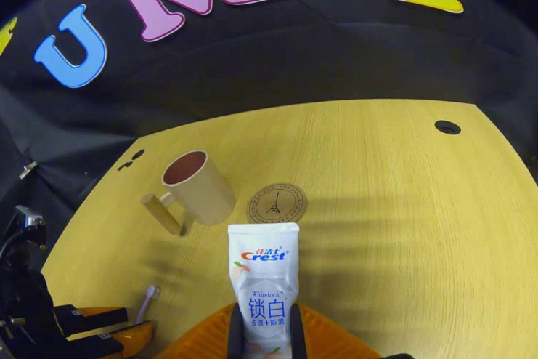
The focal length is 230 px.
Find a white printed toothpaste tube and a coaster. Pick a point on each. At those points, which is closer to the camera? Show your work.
White printed toothpaste tube: at (261, 243), depth ≈ 13.1 cm
Coaster: at (277, 205), depth ≈ 33.7 cm
Depths: 13.1 < 33.7
Closer to the camera: white printed toothpaste tube
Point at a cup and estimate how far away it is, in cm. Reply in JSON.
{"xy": [193, 181], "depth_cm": 29.8}
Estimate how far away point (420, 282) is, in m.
0.20
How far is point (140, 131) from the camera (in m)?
0.70
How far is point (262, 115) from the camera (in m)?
0.56
